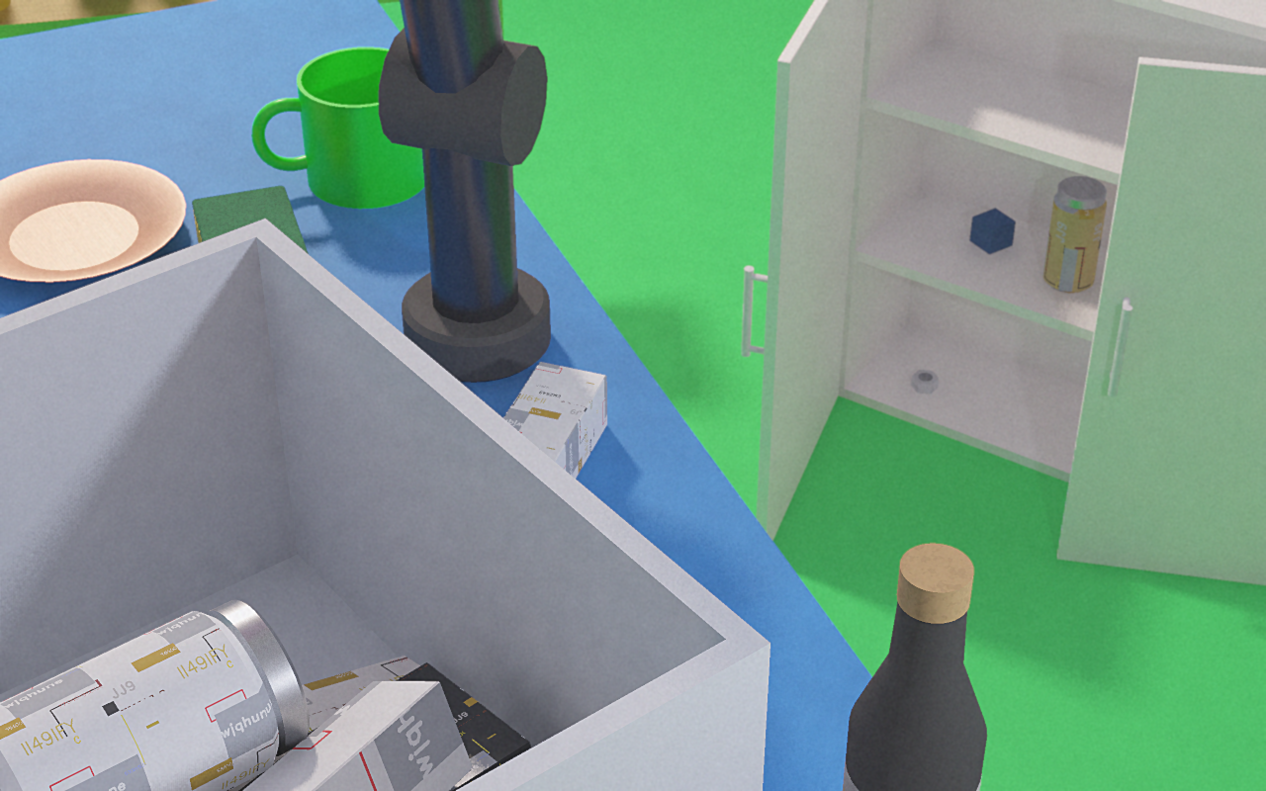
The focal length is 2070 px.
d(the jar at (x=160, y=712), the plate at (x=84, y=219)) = 72 cm.
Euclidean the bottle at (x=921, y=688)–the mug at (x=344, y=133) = 74 cm.
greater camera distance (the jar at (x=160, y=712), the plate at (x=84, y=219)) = The plate.
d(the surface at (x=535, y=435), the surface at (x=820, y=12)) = 117 cm.
